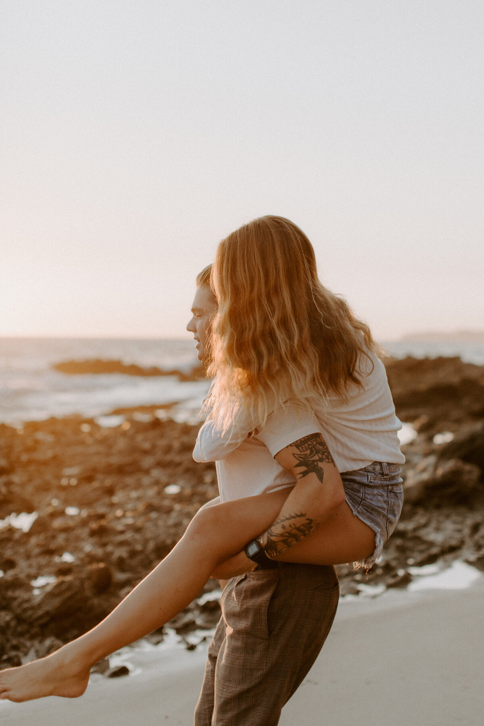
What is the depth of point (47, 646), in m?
3.13
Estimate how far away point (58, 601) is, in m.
3.36
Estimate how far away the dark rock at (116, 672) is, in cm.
280.1
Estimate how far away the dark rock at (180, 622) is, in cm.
331.2
